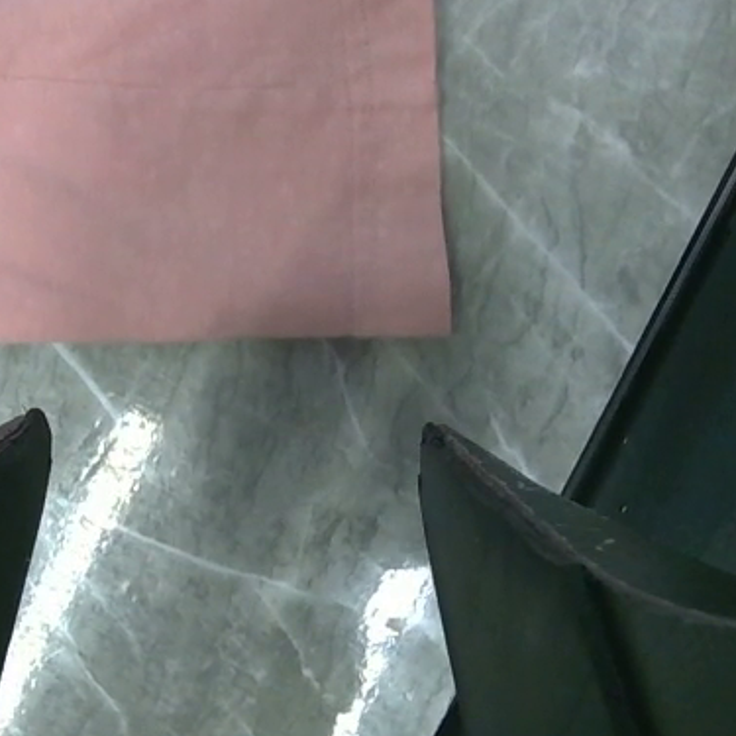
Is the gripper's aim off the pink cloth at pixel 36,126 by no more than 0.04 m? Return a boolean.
False
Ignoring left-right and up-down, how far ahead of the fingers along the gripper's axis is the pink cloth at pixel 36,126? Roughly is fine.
0.12 m.
